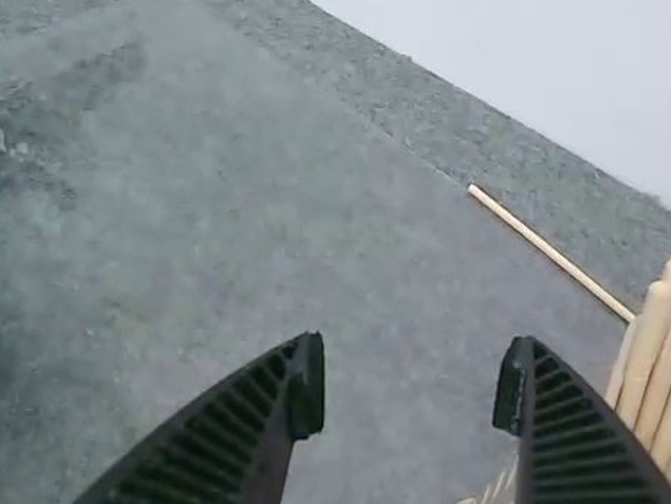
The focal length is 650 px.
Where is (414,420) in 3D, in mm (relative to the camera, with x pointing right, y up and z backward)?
(38, -81, -316)

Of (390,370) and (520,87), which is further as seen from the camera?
(520,87)

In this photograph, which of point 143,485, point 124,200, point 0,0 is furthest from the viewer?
point 0,0

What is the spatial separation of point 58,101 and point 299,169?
150 millimetres

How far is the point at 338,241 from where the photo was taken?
1.222 feet

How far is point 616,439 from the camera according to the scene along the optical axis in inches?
3.71

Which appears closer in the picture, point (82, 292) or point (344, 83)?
point (82, 292)

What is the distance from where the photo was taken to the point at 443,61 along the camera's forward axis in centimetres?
50.4

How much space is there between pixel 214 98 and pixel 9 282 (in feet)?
0.558

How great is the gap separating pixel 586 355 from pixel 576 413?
27.2 cm

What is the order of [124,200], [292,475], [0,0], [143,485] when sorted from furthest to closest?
[0,0] → [124,200] → [292,475] → [143,485]

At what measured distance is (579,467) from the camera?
90 millimetres

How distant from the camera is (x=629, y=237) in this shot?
413mm

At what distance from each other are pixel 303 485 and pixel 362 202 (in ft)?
0.555

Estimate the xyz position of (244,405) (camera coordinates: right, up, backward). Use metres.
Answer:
(-0.014, -0.024, -0.105)

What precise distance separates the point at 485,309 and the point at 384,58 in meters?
0.222

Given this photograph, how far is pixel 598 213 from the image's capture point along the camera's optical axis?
1.382ft

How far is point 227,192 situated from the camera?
381mm

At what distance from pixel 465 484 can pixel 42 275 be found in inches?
8.92

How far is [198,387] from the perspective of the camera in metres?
0.310

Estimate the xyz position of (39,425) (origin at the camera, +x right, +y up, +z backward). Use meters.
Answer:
(-0.125, -0.073, -0.289)

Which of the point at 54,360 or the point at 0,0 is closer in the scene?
the point at 54,360

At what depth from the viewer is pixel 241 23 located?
0.479 metres
